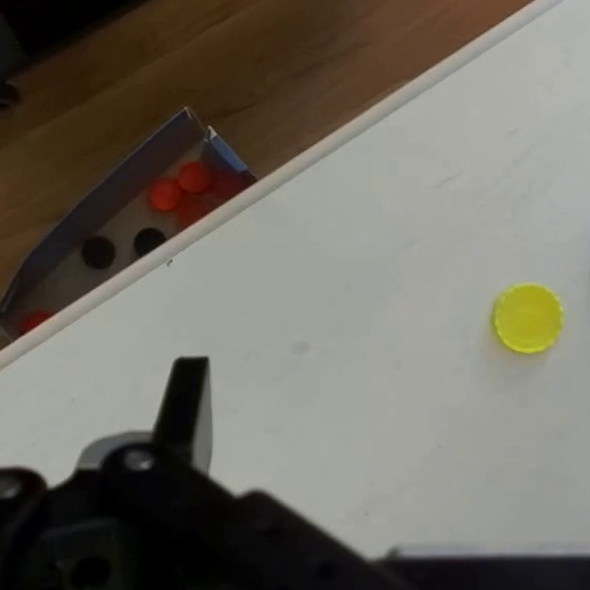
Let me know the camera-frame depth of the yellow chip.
It's 340 millimetres away.
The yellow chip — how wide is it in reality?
I'd say 32 millimetres.
